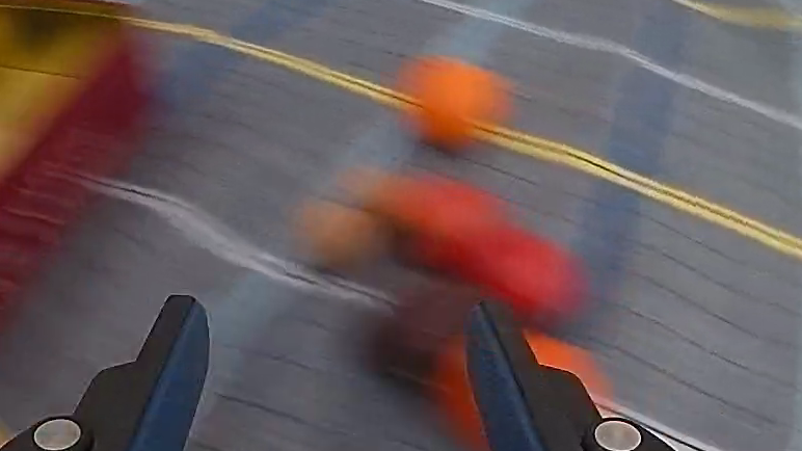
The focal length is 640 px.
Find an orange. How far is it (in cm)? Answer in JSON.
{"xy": [454, 99], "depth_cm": 25.7}
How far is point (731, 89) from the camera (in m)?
0.307
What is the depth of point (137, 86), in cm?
27.7
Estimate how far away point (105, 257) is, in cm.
22.7
